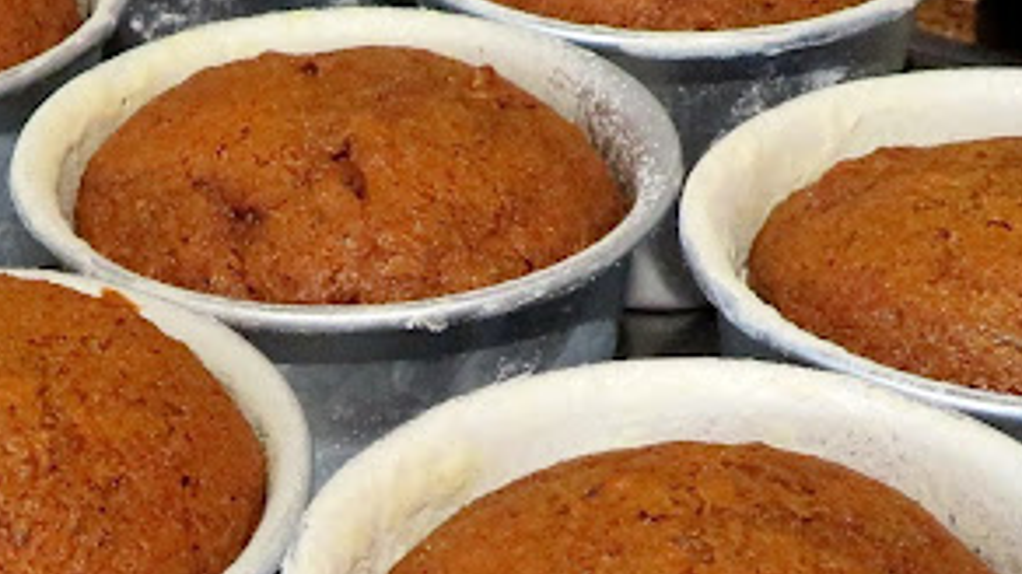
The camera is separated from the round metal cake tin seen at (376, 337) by 37 cm.
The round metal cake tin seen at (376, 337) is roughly 7 cm across.
